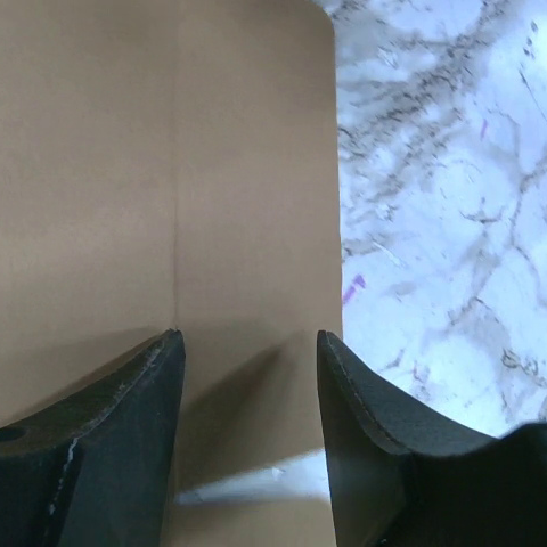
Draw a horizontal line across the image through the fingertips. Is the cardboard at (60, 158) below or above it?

Above.

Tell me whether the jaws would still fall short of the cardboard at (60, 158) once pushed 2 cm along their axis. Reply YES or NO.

YES.

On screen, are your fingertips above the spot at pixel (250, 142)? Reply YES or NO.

NO.

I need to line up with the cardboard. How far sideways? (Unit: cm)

5.3 cm left.

